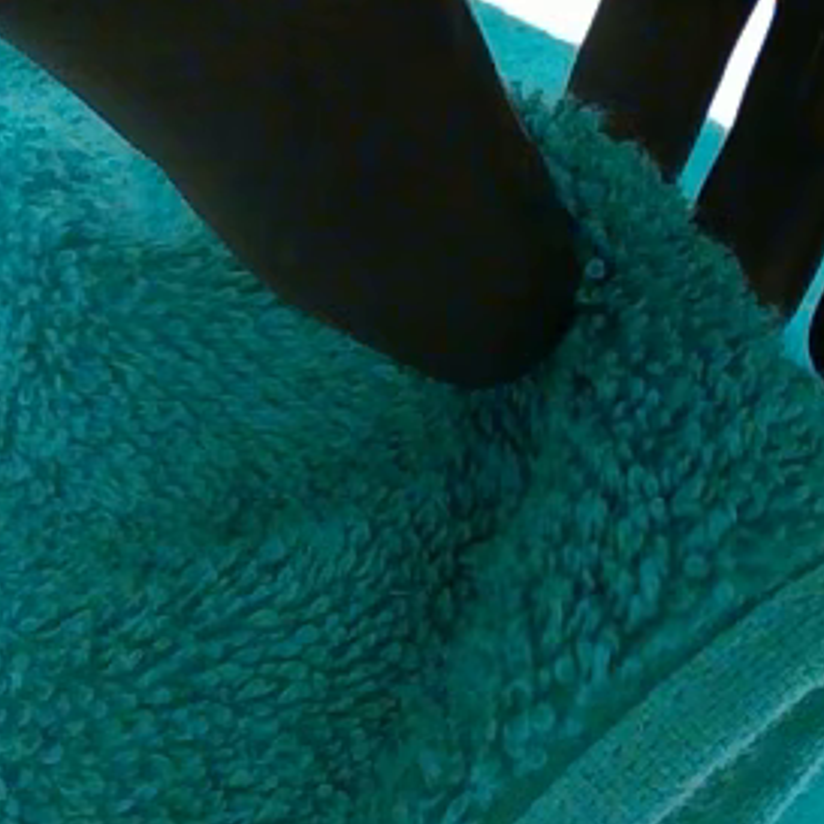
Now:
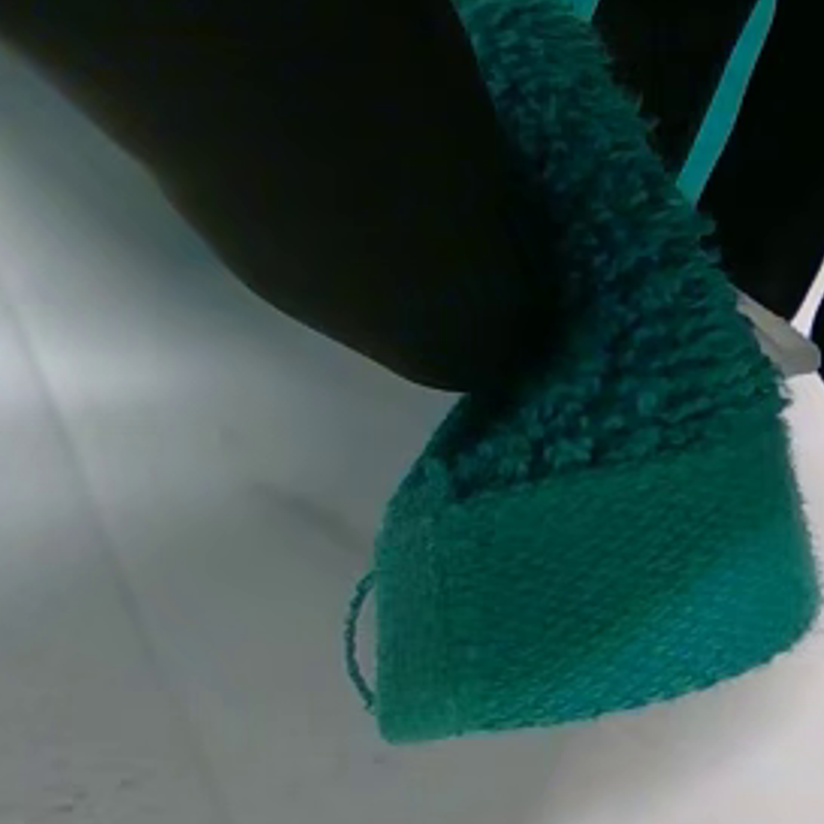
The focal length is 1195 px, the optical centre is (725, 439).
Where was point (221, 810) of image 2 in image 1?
out of view
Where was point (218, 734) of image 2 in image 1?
out of view
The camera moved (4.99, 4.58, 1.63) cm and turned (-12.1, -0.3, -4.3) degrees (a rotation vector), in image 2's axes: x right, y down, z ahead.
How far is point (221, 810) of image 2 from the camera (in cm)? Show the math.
Match in image 1: out of view, so can't triangulate
Depth by eye ~ 14.8 cm
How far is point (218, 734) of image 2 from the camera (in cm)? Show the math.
Match in image 1: out of view, so can't triangulate
Depth by eye ~ 15.3 cm
